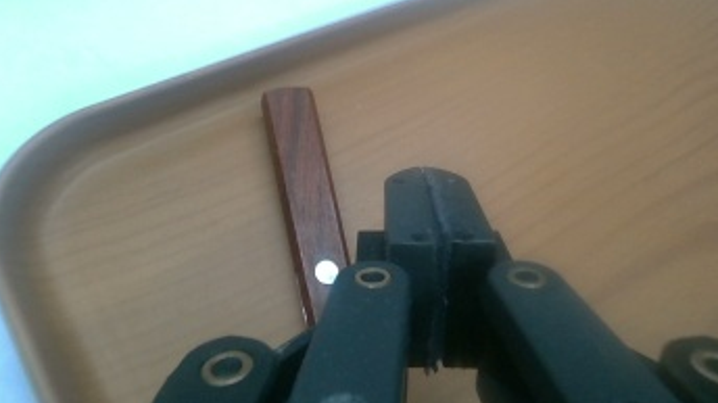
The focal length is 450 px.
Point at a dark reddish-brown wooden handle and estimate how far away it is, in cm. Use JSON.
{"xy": [305, 195], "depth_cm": 13.0}
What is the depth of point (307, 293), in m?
0.112
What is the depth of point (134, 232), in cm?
12.3
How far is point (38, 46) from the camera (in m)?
0.146
